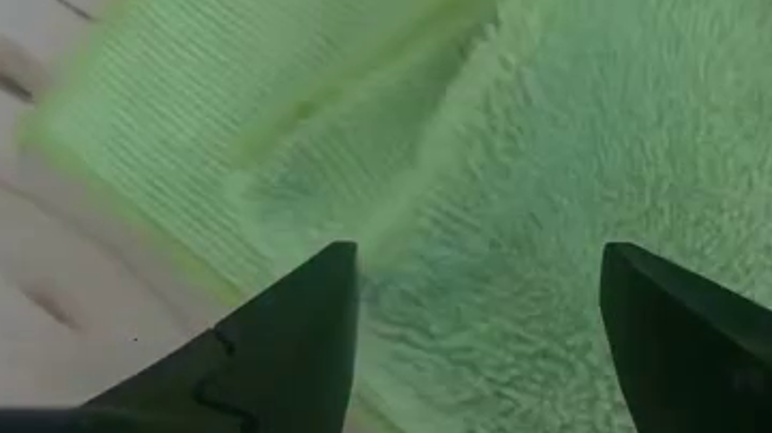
Getting the fingertips onto the lime green towel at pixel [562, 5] requires moving 16 mm right, 36 mm up and 32 mm forward.
